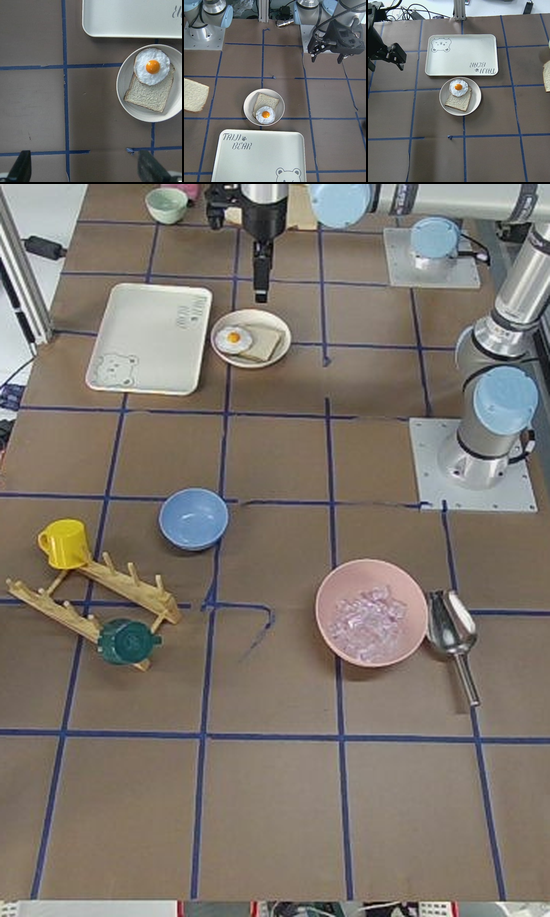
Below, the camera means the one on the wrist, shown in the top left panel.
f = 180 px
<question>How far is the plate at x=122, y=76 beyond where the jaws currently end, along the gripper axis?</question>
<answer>30.7 centimeters.</answer>
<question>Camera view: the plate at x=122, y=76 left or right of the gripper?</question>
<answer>That's right.</answer>
